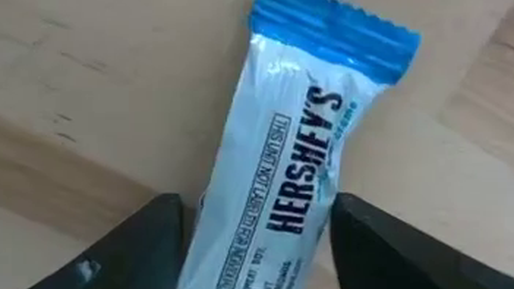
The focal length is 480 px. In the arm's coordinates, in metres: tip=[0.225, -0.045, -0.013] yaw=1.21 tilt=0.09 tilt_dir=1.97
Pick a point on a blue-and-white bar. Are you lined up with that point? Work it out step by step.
Blue-and-white bar: pixel (284, 176)
Spot straight below the gripper: (265, 220)
Gap right in the image ≈ 0.002 m
Gap up in the image ≈ 0.015 m
Image right, in the arm's axes = (cos(yaw), sin(yaw)) = (cos(1.21), sin(1.21)) = (0.353, 0.936)
Image up, in the arm's axes = (-sin(yaw), cos(yaw)) = (-0.936, 0.353)
Move = gap right * image right + gap up * image up = 0.002 * (0.353, 0.936) + 0.015 * (-0.936, 0.353) = (-0.013, 0.007) m
New position = tip + move = (0.225, -0.045) + (-0.013, 0.007) = (0.212, -0.038) m
Length of the move = sqrt((-0.013)^2 + 0.007^2) = 0.015 m
Lined up (within 0.02 m)? 0.015 < 0.02, so yes
